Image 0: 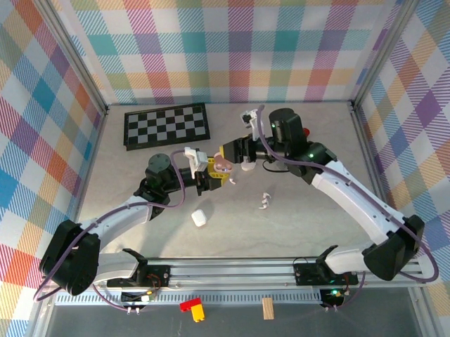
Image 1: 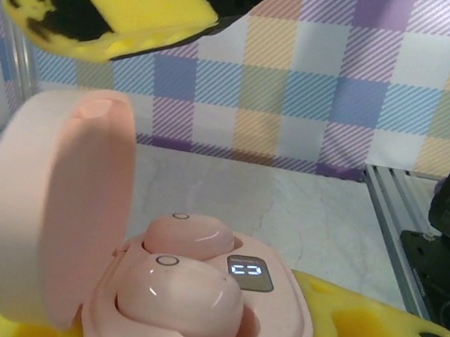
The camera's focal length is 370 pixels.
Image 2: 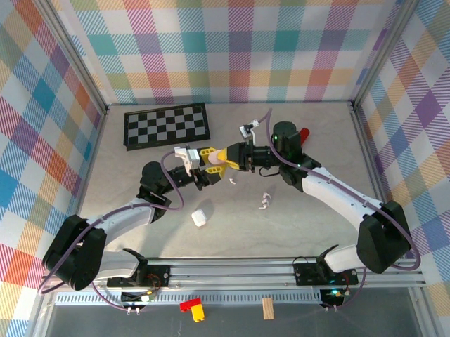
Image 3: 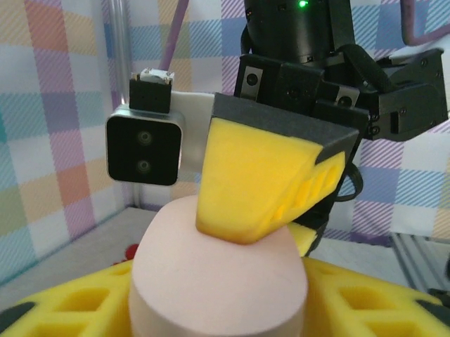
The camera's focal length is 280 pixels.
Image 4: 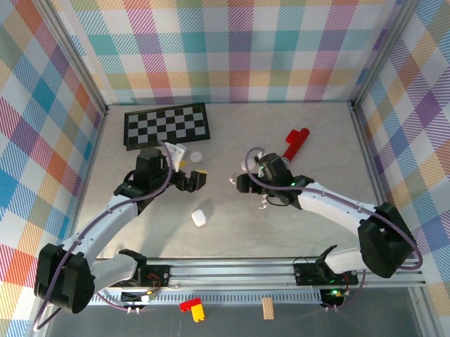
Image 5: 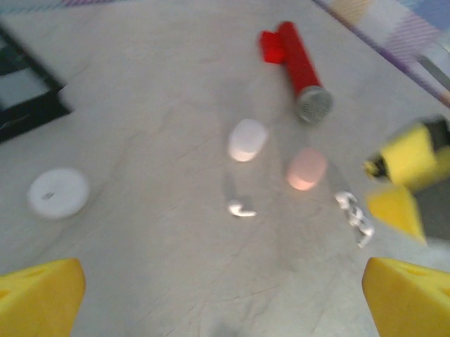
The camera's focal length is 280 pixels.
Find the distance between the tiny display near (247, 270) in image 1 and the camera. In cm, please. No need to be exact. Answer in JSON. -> {"value_cm": 7}
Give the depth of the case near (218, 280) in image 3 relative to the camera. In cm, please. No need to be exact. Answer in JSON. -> {"value_cm": 6}
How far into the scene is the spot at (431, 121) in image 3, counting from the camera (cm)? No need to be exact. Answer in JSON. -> {"value_cm": 20}
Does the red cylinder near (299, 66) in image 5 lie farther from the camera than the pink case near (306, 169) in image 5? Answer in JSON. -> {"value": true}
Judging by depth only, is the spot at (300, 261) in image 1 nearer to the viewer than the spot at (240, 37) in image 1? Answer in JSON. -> {"value": true}
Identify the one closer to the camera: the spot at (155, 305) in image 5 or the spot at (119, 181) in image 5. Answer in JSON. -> {"value": "spot at (155, 305) in image 5"}
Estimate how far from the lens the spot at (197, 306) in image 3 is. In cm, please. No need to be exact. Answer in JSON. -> {"value_cm": 5}
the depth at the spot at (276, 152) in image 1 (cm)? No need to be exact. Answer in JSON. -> {"value_cm": 76}
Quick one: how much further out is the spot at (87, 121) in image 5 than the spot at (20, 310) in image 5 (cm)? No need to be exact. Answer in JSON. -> {"value_cm": 25}
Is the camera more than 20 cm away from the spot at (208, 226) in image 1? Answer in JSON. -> {"value": false}
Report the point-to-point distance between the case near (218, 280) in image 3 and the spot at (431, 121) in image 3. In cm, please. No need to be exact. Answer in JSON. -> {"value_cm": 21}
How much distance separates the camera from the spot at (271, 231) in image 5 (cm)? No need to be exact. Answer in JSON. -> {"value_cm": 30}
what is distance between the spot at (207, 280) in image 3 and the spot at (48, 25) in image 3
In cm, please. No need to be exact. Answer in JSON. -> {"value_cm": 71}
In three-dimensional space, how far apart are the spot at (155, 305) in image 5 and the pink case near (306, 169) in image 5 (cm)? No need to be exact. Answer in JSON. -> {"value_cm": 22}
